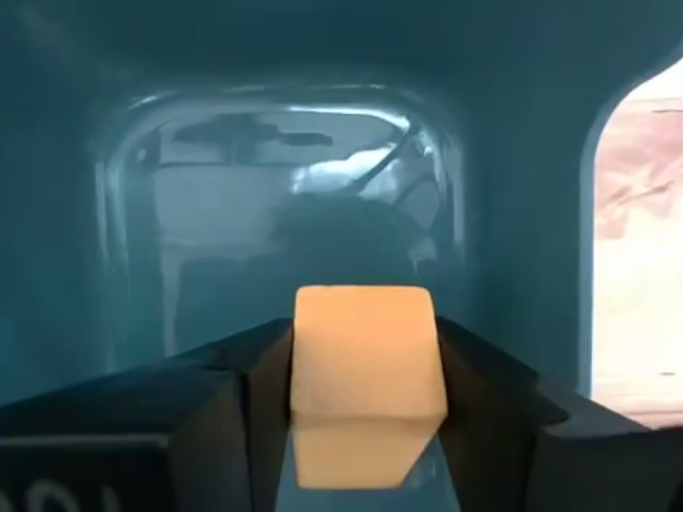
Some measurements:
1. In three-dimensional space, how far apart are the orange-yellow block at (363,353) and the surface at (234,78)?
Around 9.4 cm, point to point.
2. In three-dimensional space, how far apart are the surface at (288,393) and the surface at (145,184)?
Around 8.7 cm, point to point.
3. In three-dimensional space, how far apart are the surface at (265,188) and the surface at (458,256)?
Around 6.3 cm, point to point.
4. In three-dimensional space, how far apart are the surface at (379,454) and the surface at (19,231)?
Around 10.8 cm, point to point.
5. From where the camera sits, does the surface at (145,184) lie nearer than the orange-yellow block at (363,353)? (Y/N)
N
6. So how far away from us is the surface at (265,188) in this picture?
14.1 cm.
